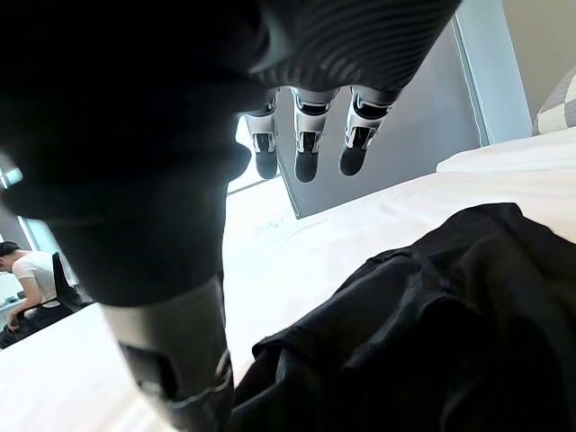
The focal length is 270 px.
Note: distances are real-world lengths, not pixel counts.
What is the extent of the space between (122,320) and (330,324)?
0.157 metres

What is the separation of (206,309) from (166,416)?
0.111 feet

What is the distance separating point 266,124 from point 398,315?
0.478 feet

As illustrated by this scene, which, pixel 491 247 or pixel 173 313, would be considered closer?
pixel 173 313

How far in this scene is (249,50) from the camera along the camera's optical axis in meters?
0.056

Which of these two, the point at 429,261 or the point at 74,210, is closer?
the point at 74,210

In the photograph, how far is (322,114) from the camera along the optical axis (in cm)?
15.3

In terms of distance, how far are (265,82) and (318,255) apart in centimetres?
46.3

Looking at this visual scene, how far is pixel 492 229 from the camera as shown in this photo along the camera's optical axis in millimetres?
253

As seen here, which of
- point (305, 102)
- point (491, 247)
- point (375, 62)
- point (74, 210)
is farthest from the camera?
point (491, 247)

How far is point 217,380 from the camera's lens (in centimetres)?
7.6

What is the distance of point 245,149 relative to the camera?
6.7 centimetres

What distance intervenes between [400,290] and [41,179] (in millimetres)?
216

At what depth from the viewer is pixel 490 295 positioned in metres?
0.175

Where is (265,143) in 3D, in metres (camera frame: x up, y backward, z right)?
(0.052, -0.171, -0.009)

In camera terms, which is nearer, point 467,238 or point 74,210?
point 74,210

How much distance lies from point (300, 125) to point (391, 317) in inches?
5.47

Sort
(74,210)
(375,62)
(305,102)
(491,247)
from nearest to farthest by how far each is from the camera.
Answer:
(74,210) < (375,62) < (305,102) < (491,247)

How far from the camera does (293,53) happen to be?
6.6cm

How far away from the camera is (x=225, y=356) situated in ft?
0.254

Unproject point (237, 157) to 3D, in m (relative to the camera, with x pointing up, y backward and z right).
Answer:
(0.016, -0.064, -0.010)

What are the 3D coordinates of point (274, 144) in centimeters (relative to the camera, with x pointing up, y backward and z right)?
(5.3, -17.4, -0.4)

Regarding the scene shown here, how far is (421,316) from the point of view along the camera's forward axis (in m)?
0.169
